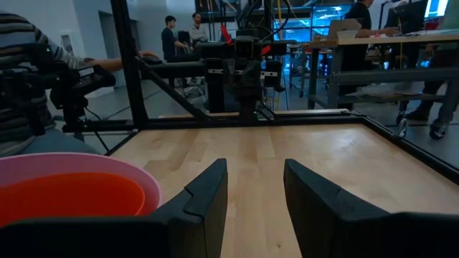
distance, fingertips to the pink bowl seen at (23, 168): 9 inches.
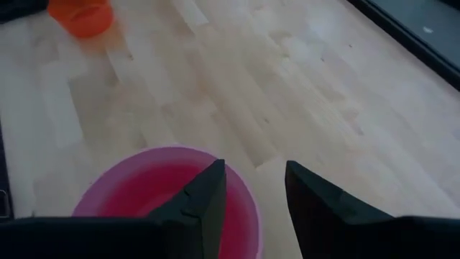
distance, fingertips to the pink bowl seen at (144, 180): 6 inches.
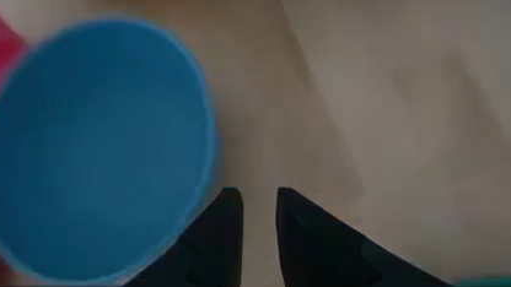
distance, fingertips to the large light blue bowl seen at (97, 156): 8 inches.
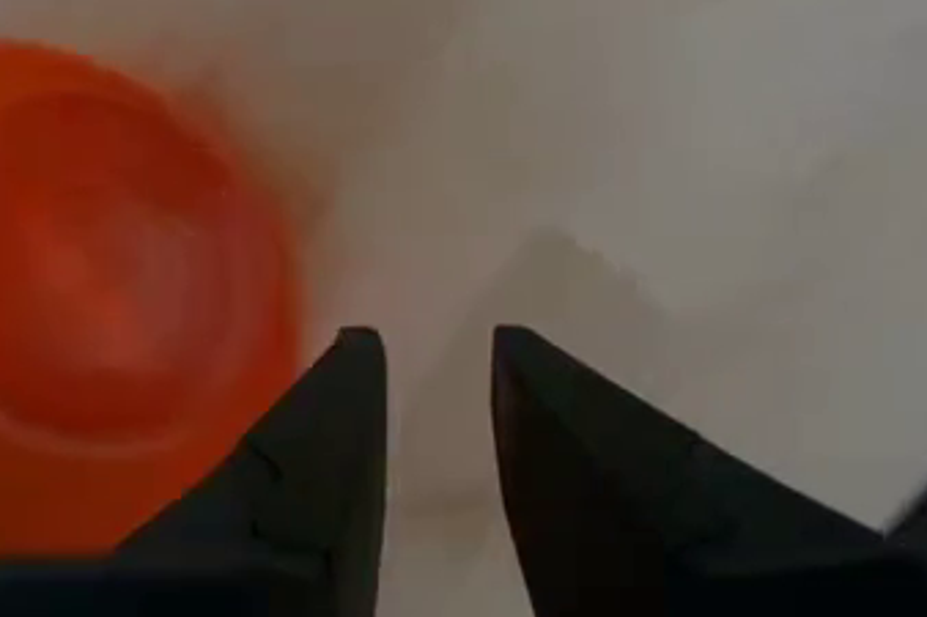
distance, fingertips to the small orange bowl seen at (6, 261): 6 inches.
